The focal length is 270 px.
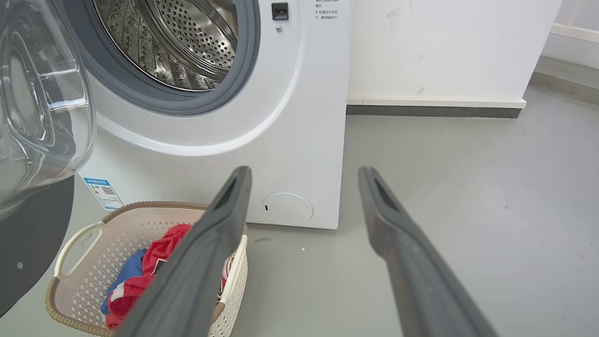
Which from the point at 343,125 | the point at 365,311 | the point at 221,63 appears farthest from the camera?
the point at 221,63

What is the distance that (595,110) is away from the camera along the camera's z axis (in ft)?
3.328

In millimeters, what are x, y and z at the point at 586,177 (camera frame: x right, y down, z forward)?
(830, 28, 753)

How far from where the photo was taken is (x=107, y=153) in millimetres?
569

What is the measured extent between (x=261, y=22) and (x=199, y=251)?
0.385 metres

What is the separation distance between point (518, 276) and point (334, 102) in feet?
1.741

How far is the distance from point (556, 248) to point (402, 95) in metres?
0.647

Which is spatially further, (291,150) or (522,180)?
(522,180)

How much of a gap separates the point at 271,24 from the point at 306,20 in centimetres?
5.7

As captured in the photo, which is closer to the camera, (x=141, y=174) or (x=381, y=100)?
(x=141, y=174)

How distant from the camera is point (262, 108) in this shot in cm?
46.7

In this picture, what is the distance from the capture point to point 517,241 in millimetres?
616

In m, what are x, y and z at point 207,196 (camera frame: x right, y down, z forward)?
(-0.205, 0.061, 0.606)

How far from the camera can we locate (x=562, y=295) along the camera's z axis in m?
0.516

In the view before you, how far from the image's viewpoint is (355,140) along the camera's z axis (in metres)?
0.961

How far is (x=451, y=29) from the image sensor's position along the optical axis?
2.775 ft

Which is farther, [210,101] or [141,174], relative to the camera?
[141,174]

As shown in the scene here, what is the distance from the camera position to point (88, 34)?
1.485 feet

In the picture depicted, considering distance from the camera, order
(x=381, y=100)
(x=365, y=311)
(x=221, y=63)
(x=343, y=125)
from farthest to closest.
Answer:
(x=381, y=100)
(x=221, y=63)
(x=365, y=311)
(x=343, y=125)

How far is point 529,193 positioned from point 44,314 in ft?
3.869

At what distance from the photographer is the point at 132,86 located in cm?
49.4

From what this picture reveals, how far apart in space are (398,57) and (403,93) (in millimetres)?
140

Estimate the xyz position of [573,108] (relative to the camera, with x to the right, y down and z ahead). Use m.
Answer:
(1.096, -0.238, 1.034)
